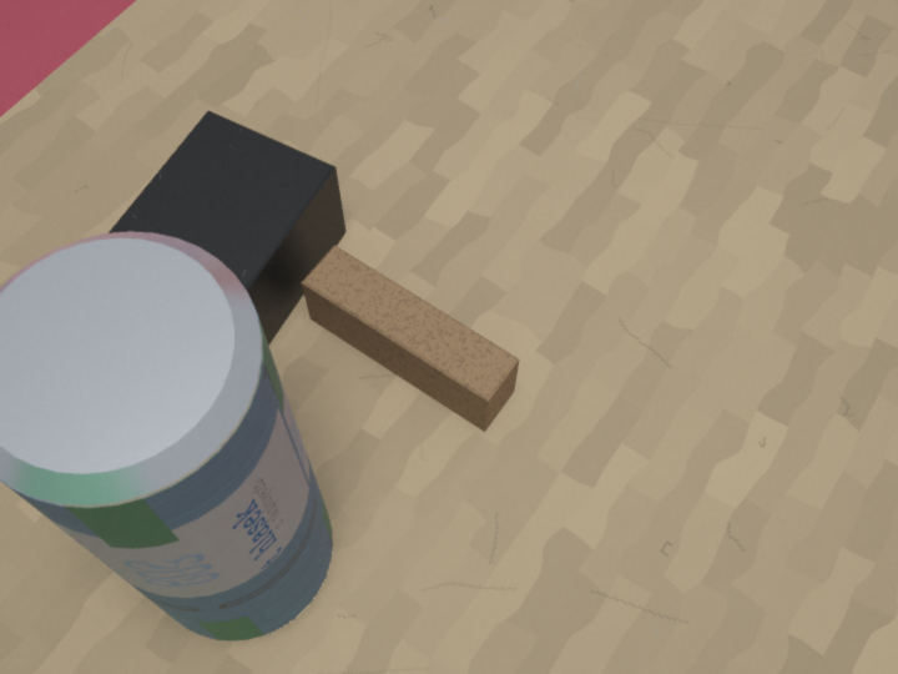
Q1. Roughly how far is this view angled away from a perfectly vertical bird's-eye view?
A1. Approximately 27 deg

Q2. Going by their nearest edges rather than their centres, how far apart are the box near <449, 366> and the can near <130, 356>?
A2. Approximately 45mm

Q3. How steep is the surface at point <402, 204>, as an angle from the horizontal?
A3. Approximately 0 deg

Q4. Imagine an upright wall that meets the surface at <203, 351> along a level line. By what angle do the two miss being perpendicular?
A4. Approximately 0 deg

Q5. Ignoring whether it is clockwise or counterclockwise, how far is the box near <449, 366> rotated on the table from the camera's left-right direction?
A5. Approximately 35 deg

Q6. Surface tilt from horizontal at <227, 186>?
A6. Approximately 0 deg

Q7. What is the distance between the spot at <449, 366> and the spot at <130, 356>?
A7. Approximately 132mm

